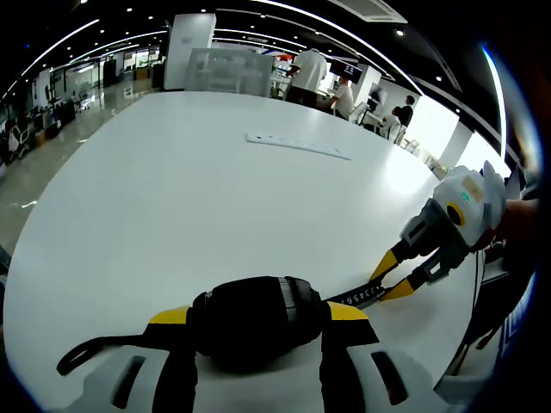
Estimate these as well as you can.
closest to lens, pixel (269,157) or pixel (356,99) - Pixel (269,157)
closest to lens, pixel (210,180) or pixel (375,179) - Pixel (210,180)
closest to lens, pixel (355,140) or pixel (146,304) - Pixel (146,304)
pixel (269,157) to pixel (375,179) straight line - 29.3cm
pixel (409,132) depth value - 337.2cm
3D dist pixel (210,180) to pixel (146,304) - 18.4cm
